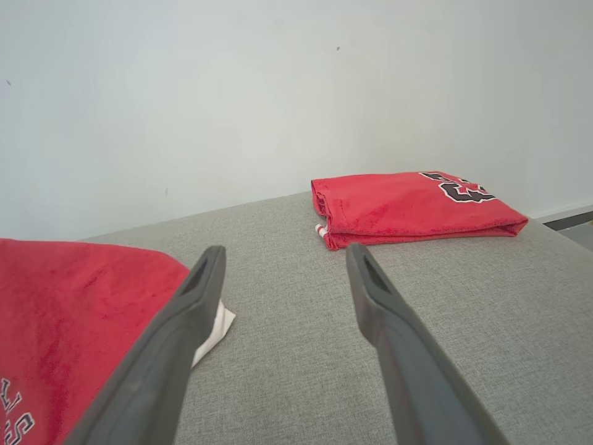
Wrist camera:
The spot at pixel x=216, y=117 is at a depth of 22.6 inches.
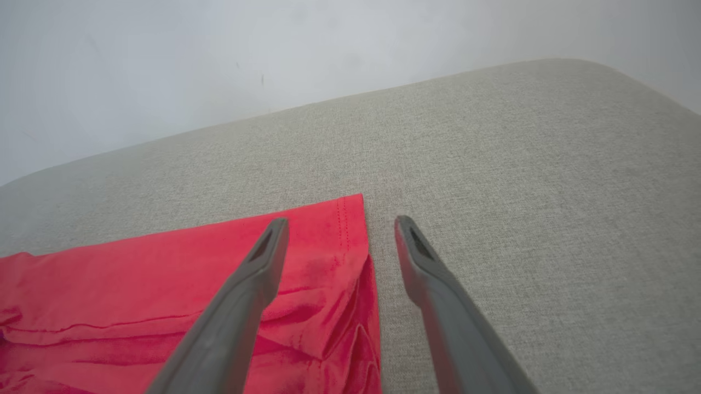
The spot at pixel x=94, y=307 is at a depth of 6.9 inches.
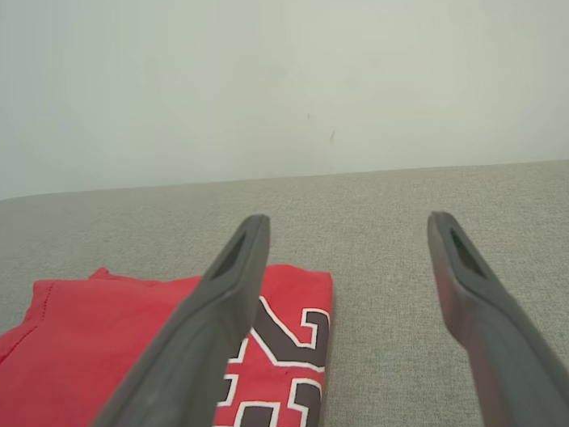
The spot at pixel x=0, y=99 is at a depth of 30.8 inches.
